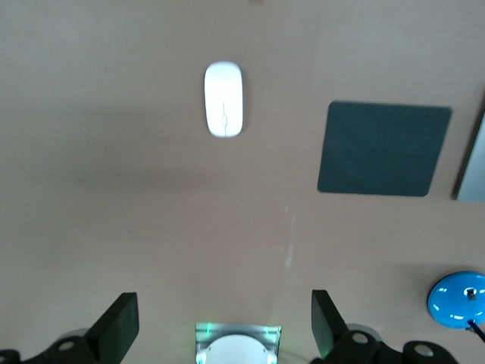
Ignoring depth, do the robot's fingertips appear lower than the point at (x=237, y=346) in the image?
No.

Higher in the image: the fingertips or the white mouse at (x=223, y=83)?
The white mouse at (x=223, y=83) is higher in the image.

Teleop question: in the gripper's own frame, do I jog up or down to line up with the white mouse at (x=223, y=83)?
Shift up.

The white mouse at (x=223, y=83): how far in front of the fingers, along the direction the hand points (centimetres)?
I'd say 29.8 cm.

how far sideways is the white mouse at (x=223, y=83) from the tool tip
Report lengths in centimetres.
Just about 2.3 cm left.

